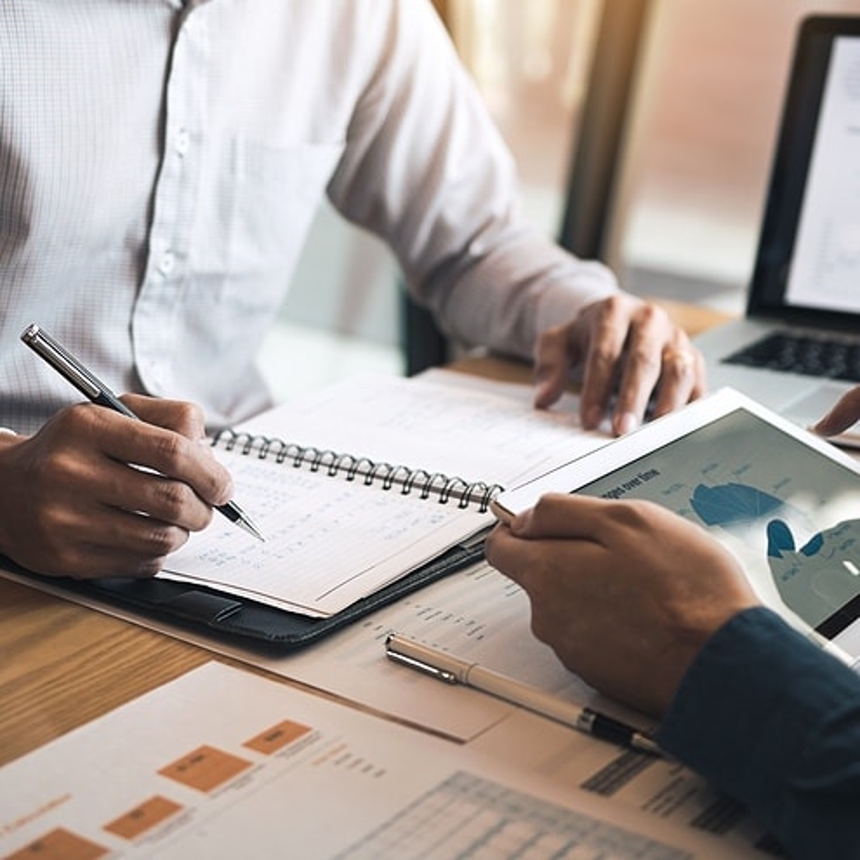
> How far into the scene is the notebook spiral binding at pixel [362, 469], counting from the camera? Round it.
approximately 1.07 m
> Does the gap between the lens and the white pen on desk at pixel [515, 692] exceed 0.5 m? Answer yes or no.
yes
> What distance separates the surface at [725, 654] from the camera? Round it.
approximately 0.83 m
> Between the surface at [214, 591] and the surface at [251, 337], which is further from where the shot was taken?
the surface at [251, 337]
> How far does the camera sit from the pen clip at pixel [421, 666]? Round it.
approximately 0.90 m
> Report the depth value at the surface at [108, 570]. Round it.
approximately 0.96 m
